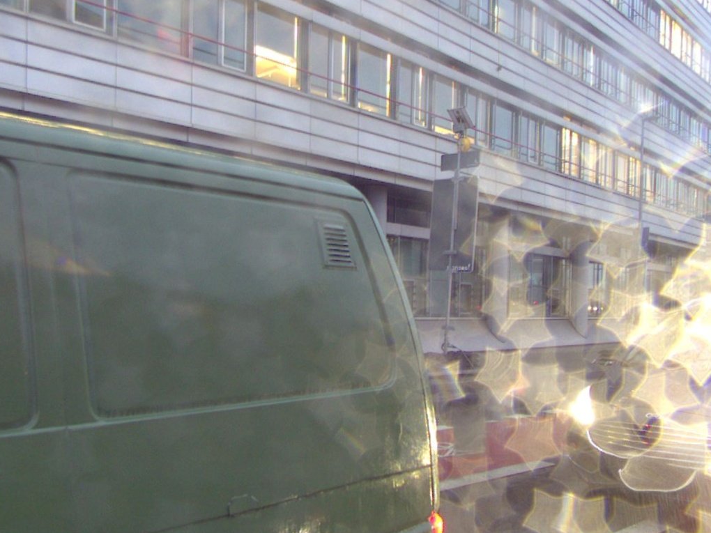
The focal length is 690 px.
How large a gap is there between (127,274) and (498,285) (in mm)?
20786

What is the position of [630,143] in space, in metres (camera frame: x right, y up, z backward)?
(10.39, 4.45, -27.71)

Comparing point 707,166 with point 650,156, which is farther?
point 707,166

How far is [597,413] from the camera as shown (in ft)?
18.4

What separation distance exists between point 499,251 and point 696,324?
570 inches

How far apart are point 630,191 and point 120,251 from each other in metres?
28.6

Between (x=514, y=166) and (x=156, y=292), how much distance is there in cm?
2054

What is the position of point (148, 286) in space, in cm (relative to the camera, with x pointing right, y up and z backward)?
(-42, -4, -138)

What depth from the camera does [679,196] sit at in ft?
104

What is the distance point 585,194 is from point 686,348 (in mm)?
18315

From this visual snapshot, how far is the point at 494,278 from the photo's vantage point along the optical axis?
2178 cm

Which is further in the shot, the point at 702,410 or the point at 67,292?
the point at 702,410

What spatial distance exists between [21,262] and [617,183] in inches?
1118

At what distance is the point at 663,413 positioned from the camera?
5108 millimetres

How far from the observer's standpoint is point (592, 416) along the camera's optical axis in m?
5.67

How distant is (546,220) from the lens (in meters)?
25.2

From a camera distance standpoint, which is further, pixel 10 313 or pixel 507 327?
pixel 507 327

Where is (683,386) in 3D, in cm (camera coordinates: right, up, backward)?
(241, -87, -531)

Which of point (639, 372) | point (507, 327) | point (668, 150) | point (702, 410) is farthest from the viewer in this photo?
point (668, 150)

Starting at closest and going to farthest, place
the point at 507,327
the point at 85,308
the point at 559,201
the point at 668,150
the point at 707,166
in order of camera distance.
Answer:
1. the point at 85,308
2. the point at 507,327
3. the point at 559,201
4. the point at 668,150
5. the point at 707,166

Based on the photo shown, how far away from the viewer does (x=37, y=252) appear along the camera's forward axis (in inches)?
48.7

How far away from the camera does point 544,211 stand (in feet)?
74.7

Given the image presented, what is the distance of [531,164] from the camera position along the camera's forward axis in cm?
2193
